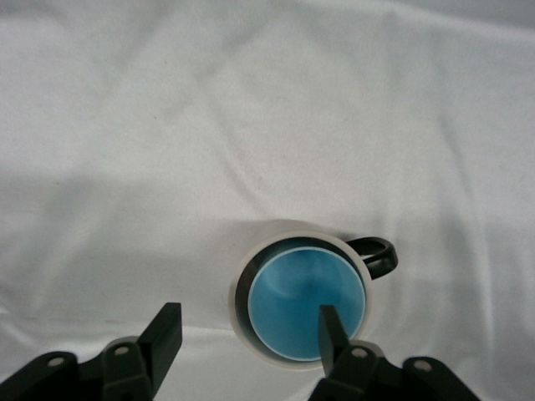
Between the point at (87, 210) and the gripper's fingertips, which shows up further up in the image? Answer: The point at (87, 210)
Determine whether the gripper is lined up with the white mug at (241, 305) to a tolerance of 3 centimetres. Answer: Yes
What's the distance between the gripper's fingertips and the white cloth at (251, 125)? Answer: Approximately 166 millimetres
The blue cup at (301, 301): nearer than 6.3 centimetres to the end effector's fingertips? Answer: No
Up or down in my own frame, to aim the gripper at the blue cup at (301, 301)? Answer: Down
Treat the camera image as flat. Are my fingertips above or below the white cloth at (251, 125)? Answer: Below
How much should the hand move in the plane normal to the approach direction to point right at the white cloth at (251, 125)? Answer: Left 6 millimetres, up 118 millimetres
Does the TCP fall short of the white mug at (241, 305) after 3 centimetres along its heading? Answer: Yes
